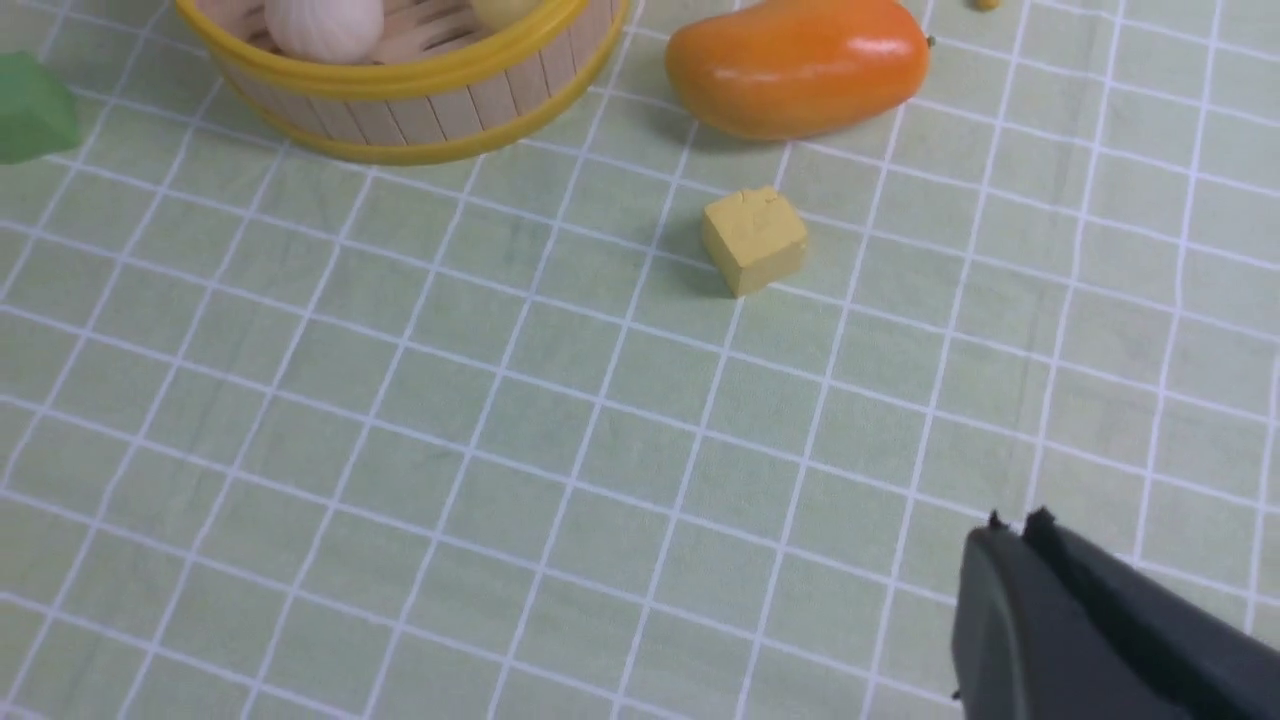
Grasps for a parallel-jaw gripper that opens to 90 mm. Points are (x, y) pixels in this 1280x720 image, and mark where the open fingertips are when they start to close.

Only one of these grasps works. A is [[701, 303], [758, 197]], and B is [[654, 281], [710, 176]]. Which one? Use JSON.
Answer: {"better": "A", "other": "slips"}

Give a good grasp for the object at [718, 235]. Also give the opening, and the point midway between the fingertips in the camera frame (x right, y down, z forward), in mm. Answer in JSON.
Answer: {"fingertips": [[680, 292], [823, 212]], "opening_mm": 80, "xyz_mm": [44, -59, 430]}

